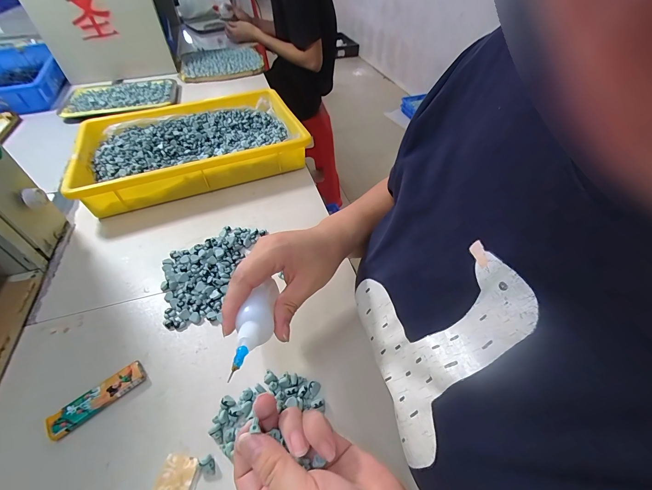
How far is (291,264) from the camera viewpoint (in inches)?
9.61

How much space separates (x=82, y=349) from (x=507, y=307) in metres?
0.400

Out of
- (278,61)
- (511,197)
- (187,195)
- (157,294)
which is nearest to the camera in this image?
(511,197)

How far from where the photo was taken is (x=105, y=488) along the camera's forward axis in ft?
0.776

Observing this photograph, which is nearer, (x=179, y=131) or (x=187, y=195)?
(x=187, y=195)

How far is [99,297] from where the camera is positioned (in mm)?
362

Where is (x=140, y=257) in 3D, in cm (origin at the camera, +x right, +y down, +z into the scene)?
(-25.5, 1.7, 40.5)

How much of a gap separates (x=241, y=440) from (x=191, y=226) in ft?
1.099

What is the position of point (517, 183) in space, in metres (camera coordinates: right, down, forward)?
(0.117, -0.038, 0.181)

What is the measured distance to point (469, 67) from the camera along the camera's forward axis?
0.240 m

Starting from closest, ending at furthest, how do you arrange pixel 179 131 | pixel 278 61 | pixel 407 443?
1. pixel 407 443
2. pixel 179 131
3. pixel 278 61

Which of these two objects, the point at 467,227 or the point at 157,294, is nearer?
the point at 467,227

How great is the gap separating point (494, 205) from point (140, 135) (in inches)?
23.78

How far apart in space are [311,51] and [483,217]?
3.743 feet

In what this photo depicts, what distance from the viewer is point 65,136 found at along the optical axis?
31.90 inches

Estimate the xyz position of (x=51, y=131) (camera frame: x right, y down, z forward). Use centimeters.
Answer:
(-72.4, -29.8, 78.0)

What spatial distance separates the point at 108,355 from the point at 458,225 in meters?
0.362

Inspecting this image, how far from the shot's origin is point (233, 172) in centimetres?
48.8

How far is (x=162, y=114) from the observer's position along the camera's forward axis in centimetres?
59.0

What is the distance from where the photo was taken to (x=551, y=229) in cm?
15.9

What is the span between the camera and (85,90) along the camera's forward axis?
0.803 metres

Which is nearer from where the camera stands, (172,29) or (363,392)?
(363,392)

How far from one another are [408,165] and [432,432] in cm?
20.5
